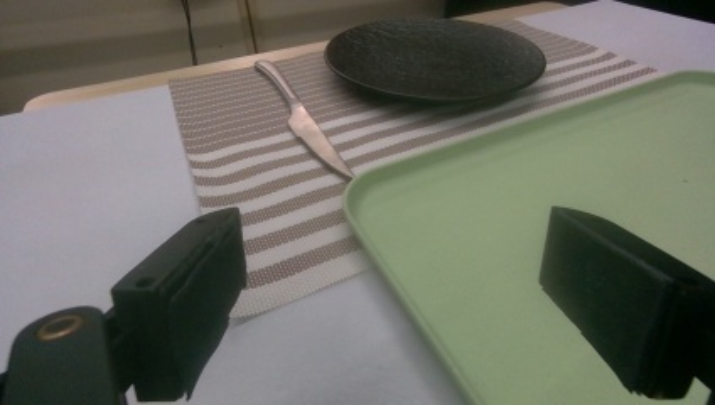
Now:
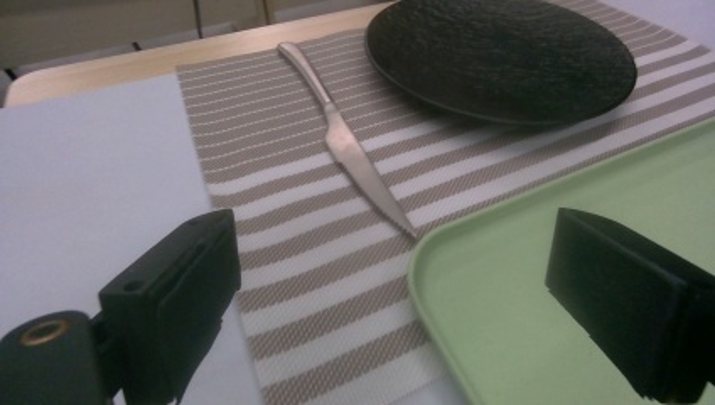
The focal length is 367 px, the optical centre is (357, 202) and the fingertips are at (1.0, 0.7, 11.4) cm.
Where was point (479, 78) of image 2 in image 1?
[421, 77]
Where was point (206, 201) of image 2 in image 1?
[187, 167]
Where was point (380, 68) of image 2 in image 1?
[336, 70]
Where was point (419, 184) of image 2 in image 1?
[363, 149]
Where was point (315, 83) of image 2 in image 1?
[284, 86]
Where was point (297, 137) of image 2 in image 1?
[266, 123]
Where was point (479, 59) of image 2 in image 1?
[422, 65]
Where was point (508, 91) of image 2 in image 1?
[444, 85]
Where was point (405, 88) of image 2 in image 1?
[357, 82]
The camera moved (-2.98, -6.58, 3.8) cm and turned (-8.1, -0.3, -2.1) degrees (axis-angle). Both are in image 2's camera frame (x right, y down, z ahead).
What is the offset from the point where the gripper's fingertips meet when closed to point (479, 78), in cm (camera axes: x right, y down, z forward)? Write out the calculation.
In image 1: (421, 77)
Lens distortion: small
Without the rotation = (421, 77) rotated by (8.1, 0.3, 2.1) degrees = (433, 18)
Shift in y = 18 - 78 = -60 px
Pixels from centre = 18 - 202 = -184 px
Depth = (focal length · move down - pixels from centre · move ahead) / shift = (367 · (-6.58) - (-184) · 3.8) / (-60) = (-2414.86 - (-699.2)) / (-60) = -1715.66 / (-60) = 28.6 cm
Right of the camera = (x - centre x) · depth / focal length = (479 - 357) · 28.6 / 367 = 9.5 cm
Down from the camera = (y - centre y) · depth / focal length = (78 - 202) · 28.6 / 367 = -9.7 cm
Offset = (right, down, depth) - fingertips = (9.5, -9.7, 28.6) - (1.0, 0.7, 11.4) = (8.5, -10.4, 17.2) cm
Between the fingers? no
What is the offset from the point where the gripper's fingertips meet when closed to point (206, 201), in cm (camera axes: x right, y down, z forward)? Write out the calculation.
In image 1: (187, 167)
Lens distortion: small
Without the rotation = (187, 167) rotated by (8.1, 0.3, 2.1) degrees = (187, 107)
Shift in y = 107 - 201 = -94 px
Pixels from centre = 107 - 202 = -95 px
Depth = (focal length · move down - pixels from centre · move ahead) / shift = (367 · (-6.58) - (-95) · 3.8) / (-94) = (-2414.86 - (-361)) / (-94) = -2053.86 / (-94) = 21.8 cm
Right of the camera = (x - centre x) · depth / focal length = (206 - 357) · 21.8 / 367 = -9.0 cm
Down from the camera = (y - centre y) · depth / focal length = (201 - 202) · 21.8 / 367 = -0.1 cm
Offset = (right, down, depth) - fingertips = (-9.0, -0.1, 21.8) - (1.0, 0.7, 11.4) = (-10.0, -0.8, 10.4) cm
Between the fingers? no
